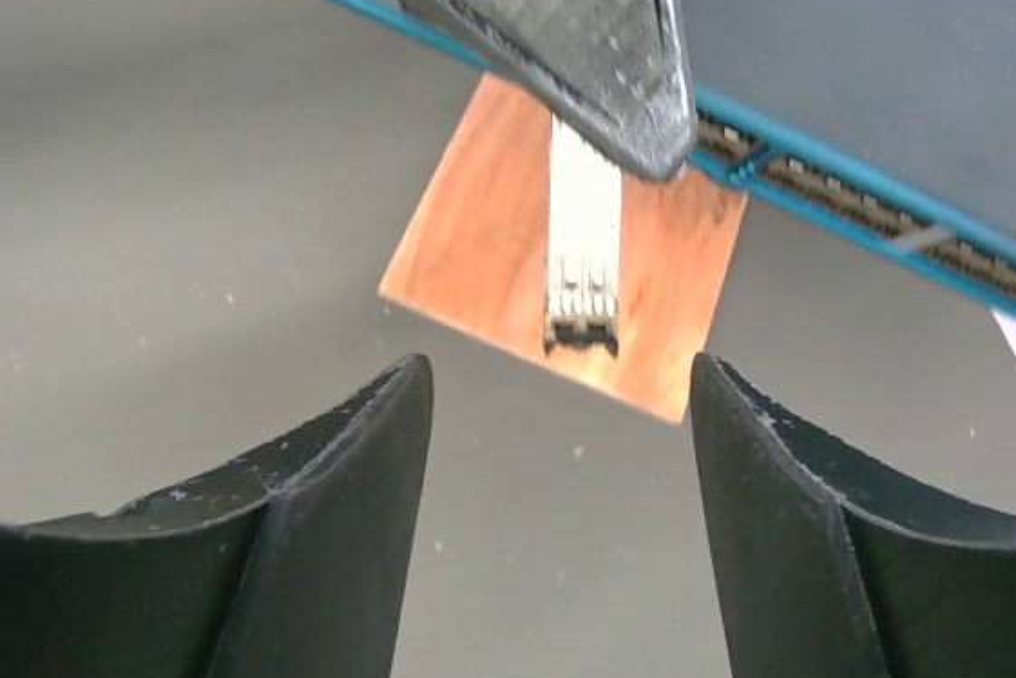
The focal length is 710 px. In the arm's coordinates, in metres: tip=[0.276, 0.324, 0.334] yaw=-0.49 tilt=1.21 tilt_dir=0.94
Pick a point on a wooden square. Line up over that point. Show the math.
Wooden square: pixel (468, 260)
Going straight down, the gripper lands at: (386, 455)
Offset right in the picture ≈ 0.041 m
Offset up in the picture ≈ 0.126 m
Picture right, in the arm's axes = (cos(yaw), sin(yaw)) = (cos(-0.49), sin(-0.49)) = (0.882, -0.471)
Picture up, in the arm's axes = (-sin(yaw), cos(yaw)) = (0.471, 0.882)
Move = offset right × picture right + offset up × picture up = 0.041 × (0.882, -0.471) + 0.126 × (0.471, 0.882) = (0.096, 0.092) m
Target = tip + move = (0.276, 0.324) + (0.096, 0.092) = (0.372, 0.416) m
Length of the move = √(0.096² + 0.092²) = 0.133 m
Lined up already (within 0.02 m)? 0.133 ≥ 0.02, so no
